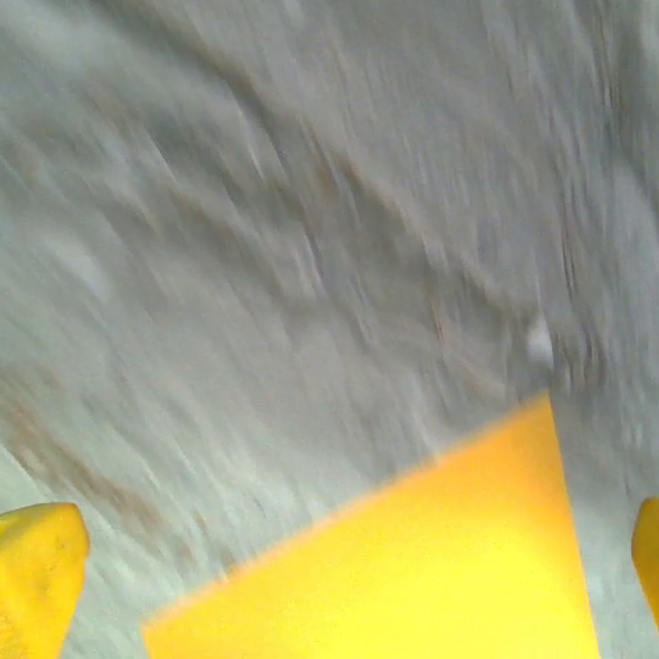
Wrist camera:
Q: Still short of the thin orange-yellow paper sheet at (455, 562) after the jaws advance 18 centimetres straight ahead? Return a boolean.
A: False
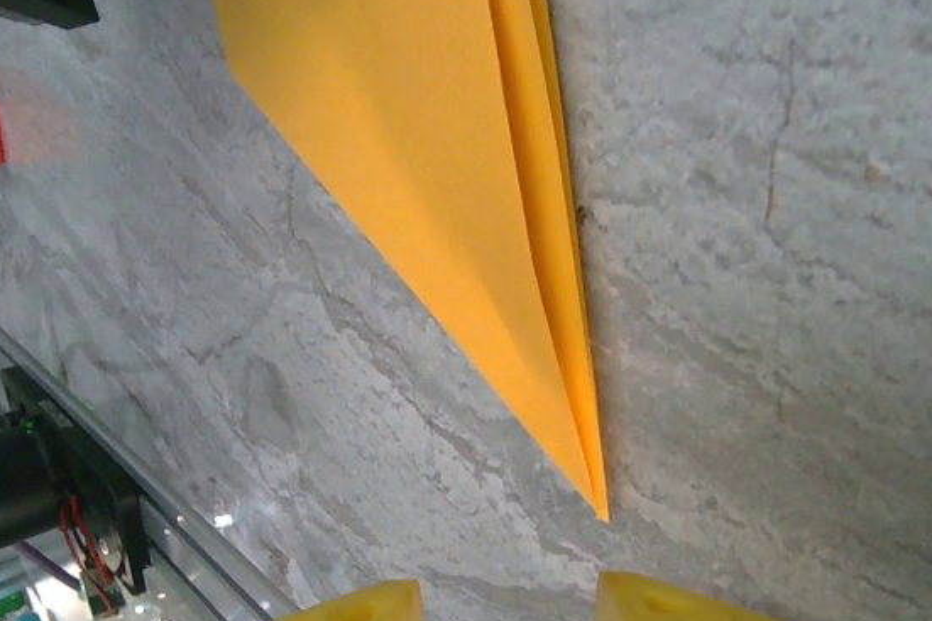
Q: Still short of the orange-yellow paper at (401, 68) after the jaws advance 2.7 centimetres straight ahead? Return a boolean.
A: True
